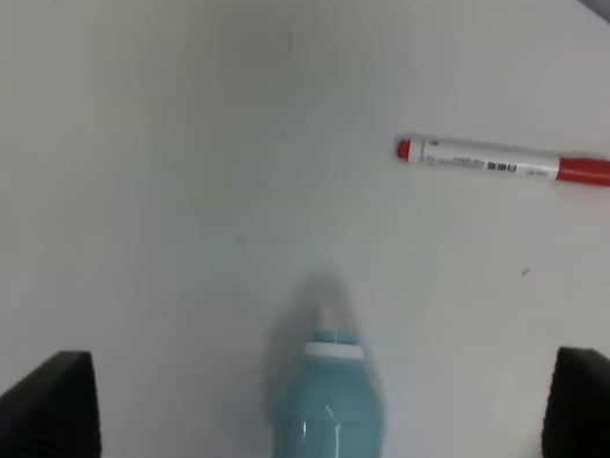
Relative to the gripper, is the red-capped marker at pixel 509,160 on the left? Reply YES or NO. NO
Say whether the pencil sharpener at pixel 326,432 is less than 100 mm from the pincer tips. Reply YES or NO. NO
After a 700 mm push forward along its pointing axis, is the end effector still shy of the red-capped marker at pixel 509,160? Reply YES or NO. NO
